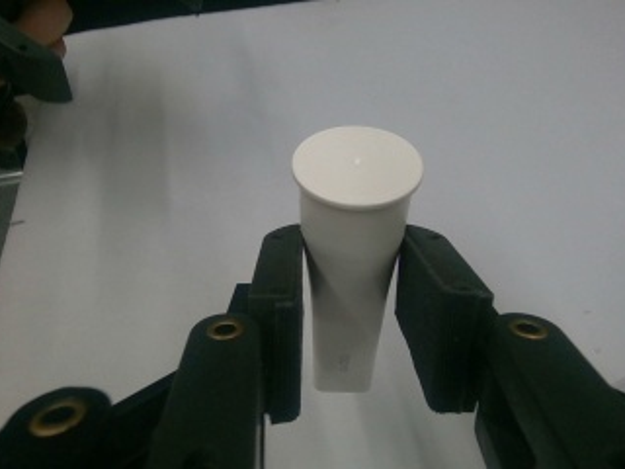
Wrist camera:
What depth does the camera see the tube at (354, 243) at? No need to be exact.
=> Roughly 83 mm
Quick one: how much further out is point (459, 237) than point (280, 296)? No need to be exact.
=> Roughly 164 mm
Can you tell if point (129, 147) is more than 700 mm away from the camera? (yes/no)
=> No
What's the z-distance of point (356, 303) from the camera? No need to be exact.
=> Roughly 98 mm
How far back from the lens is point (616, 210)? No need to be exact.
=> Roughly 244 mm
How far apart are point (610, 174) and the tube at (354, 243) in real space, point to point? No need to be exact.
=> Roughly 250 mm
